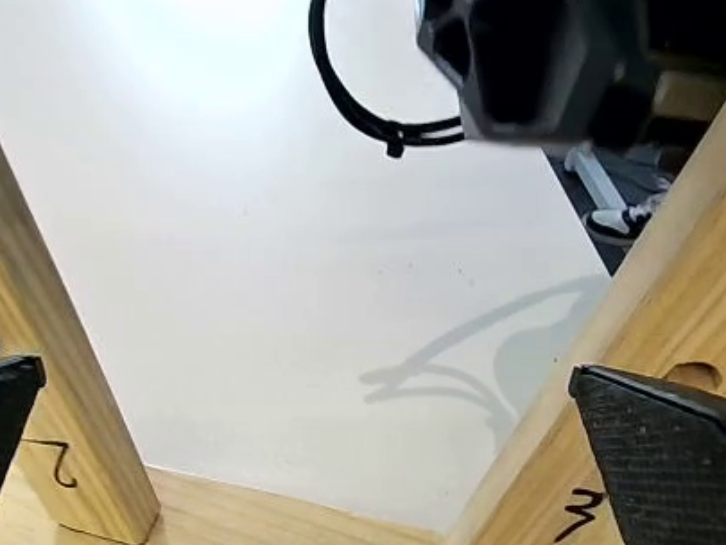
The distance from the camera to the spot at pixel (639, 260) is 115 millimeters.
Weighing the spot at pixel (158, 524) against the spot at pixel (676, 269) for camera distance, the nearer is the spot at pixel (676, 269).
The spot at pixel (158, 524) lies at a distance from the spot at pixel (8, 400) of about 140 millimeters.
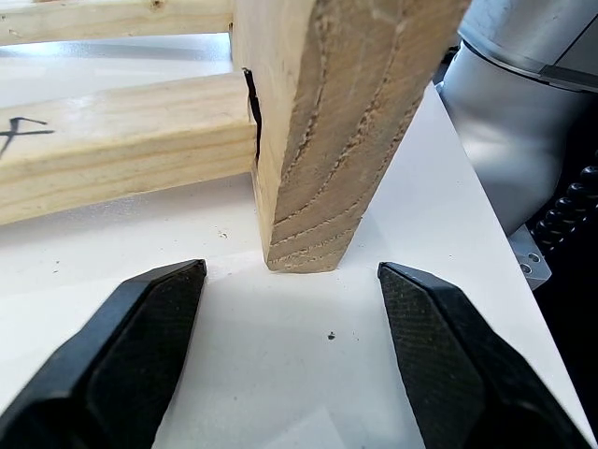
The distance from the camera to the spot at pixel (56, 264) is 100 millimeters.
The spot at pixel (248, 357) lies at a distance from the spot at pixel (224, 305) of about 19 millimeters.
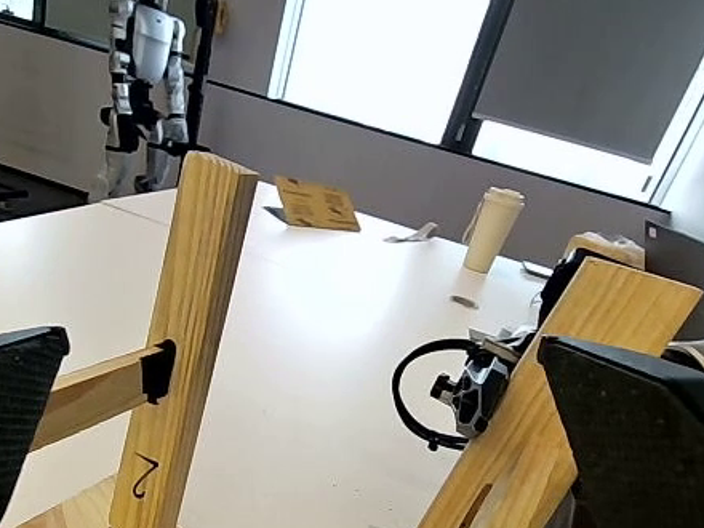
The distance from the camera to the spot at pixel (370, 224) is 1235 millimeters.
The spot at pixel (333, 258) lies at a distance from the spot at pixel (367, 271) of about 69 millimeters.
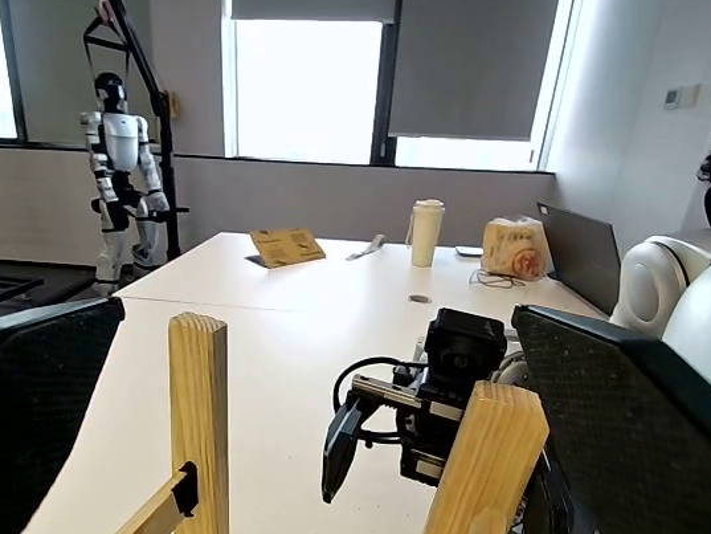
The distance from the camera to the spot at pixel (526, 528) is 212 millimeters.
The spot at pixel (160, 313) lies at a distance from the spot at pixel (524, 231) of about 890 millimeters.
